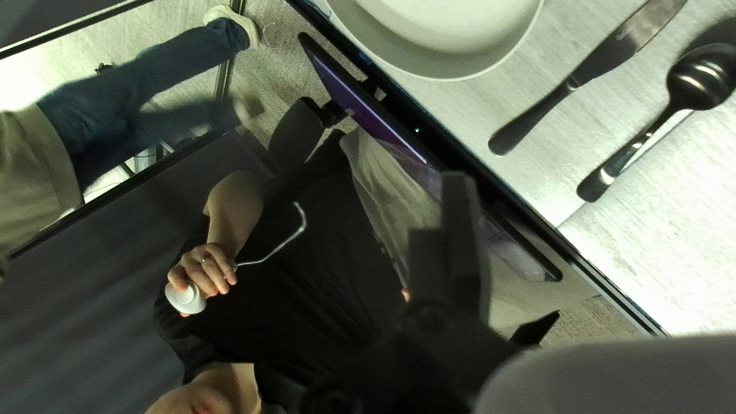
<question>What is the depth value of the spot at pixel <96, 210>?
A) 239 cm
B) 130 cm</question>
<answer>A</answer>
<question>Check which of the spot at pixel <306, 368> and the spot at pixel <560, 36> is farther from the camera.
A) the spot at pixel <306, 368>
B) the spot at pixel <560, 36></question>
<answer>A</answer>
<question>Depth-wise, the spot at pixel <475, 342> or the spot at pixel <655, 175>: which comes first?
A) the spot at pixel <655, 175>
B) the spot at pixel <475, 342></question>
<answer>B</answer>
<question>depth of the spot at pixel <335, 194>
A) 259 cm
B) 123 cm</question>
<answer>B</answer>
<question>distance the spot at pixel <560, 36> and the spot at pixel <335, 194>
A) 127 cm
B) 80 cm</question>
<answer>B</answer>
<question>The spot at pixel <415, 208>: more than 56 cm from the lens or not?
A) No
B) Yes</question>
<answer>B</answer>
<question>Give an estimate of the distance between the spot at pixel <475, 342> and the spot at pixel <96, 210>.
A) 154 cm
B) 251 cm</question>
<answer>B</answer>
